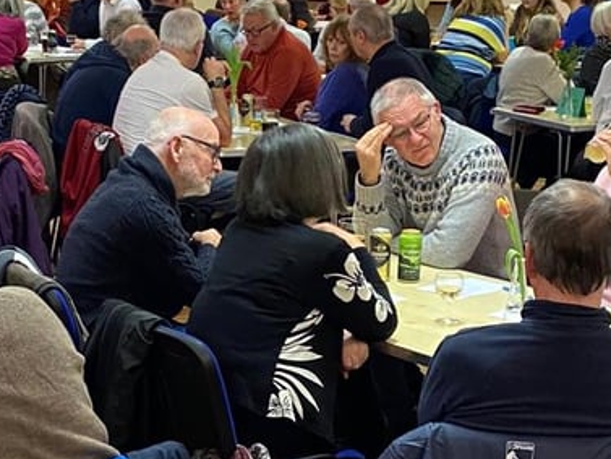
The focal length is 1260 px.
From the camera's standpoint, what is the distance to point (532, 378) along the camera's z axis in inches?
86.0

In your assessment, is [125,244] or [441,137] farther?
[441,137]

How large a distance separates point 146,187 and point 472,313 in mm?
903

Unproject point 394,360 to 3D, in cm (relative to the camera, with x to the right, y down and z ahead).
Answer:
(23, 34, 325)

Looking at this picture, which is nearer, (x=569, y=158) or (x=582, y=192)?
(x=582, y=192)

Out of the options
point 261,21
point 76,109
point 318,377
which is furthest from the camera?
point 261,21

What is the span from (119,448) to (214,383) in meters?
0.28

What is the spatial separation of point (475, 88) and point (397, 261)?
442 centimetres

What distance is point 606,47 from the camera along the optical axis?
747cm

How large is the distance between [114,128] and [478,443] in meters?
3.41

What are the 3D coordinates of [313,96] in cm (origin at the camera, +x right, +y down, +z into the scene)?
(4, -75, 709)

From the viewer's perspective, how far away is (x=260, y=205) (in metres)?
2.91

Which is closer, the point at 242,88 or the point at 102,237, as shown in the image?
the point at 102,237

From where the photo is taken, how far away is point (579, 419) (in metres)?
2.17

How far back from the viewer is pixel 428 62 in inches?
286

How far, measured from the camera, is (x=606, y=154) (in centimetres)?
358

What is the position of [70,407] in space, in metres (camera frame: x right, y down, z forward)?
(-0.38, 0.29, 2.05)

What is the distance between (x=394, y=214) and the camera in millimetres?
3958

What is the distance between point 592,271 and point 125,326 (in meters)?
0.93

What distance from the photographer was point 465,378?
2236mm

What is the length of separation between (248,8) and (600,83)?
1918 mm

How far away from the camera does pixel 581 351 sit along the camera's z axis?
7.16 ft

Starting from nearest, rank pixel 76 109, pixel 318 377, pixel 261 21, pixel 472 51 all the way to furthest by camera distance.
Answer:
pixel 318 377 → pixel 76 109 → pixel 261 21 → pixel 472 51
